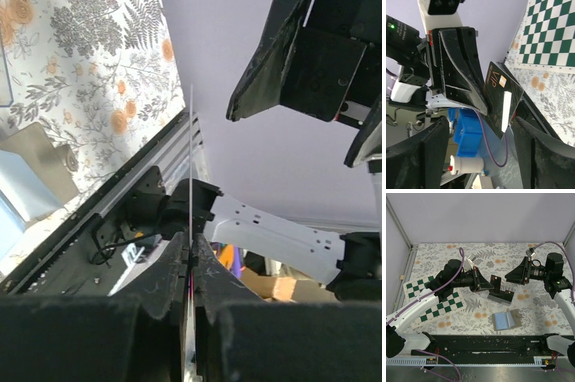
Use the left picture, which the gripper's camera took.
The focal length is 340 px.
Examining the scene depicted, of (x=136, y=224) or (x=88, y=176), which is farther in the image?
(x=136, y=224)

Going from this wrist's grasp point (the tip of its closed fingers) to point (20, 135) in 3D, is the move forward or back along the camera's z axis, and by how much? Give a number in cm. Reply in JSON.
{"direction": "forward", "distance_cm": 20.4}

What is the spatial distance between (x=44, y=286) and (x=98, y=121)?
23.8cm

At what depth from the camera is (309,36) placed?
0.679ft

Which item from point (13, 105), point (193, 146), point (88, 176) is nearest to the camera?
point (13, 105)

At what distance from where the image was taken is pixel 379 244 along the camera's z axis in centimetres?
46.0

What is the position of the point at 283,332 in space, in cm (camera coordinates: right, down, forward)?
(0.8, 1.3, 3.1)

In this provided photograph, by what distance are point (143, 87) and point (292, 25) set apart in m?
0.447

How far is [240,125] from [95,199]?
1.320 ft

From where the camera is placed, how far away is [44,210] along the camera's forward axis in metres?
0.396

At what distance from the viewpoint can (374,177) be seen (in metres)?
0.338

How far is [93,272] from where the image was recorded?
502 mm

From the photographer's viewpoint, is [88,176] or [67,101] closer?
[67,101]

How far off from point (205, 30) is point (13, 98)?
437mm

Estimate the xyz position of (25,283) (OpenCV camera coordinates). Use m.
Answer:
(-0.196, 0.109, 0.404)

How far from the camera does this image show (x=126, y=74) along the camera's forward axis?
557 mm

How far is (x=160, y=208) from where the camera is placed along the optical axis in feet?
1.768

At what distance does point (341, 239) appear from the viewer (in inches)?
18.92

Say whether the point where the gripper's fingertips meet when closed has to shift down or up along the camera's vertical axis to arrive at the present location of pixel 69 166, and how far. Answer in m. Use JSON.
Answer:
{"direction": "up", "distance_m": 0.049}

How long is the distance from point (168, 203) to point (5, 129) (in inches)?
9.19

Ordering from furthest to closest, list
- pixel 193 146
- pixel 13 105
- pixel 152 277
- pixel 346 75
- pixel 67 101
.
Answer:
1. pixel 193 146
2. pixel 67 101
3. pixel 13 105
4. pixel 346 75
5. pixel 152 277

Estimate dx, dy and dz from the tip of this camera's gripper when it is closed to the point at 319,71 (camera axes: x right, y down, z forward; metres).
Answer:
(0.081, -0.095, 0.063)

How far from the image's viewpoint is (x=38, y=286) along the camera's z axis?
41.7 centimetres

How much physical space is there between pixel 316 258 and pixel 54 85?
0.408 m

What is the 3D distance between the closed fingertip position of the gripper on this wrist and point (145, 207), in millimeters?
400

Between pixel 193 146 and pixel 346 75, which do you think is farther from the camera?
pixel 193 146

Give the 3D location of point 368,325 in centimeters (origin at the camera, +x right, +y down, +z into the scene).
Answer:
(1.7, 1.3, 3.1)
